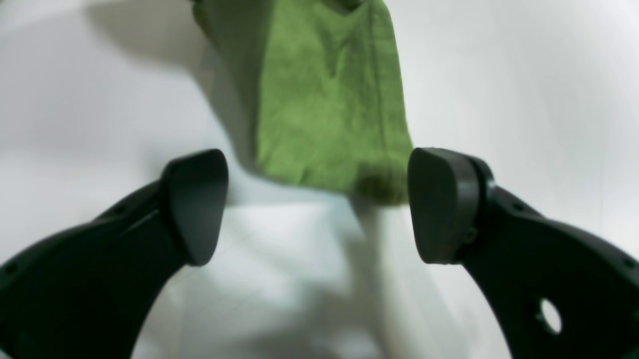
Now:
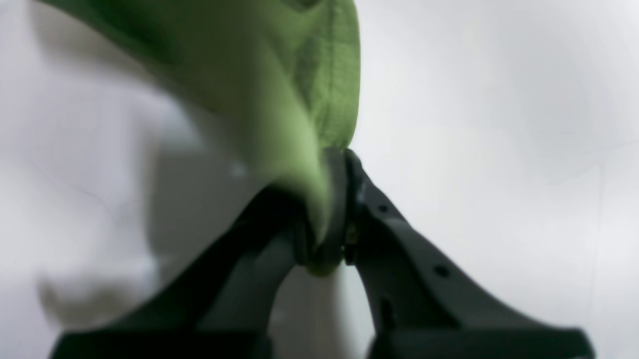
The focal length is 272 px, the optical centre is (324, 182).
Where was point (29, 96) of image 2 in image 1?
[134, 103]
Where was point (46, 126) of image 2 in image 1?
[150, 124]
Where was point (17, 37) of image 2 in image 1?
[124, 59]
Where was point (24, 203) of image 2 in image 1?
[137, 180]
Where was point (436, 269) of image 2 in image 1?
on the gripper
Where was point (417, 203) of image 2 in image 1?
hidden
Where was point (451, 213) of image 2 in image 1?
hidden
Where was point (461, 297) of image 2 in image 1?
on the gripper
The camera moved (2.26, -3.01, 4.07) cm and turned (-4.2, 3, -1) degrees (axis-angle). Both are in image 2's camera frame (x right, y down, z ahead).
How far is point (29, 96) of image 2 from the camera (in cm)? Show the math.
Same point in image 1: (134, 103)
Lens distortion: too large to triangulate
Estimated depth ≈ 17.6 cm
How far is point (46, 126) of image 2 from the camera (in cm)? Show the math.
Same point in image 1: (150, 124)
Lens distortion: too large to triangulate
Estimated depth ≈ 16.7 cm
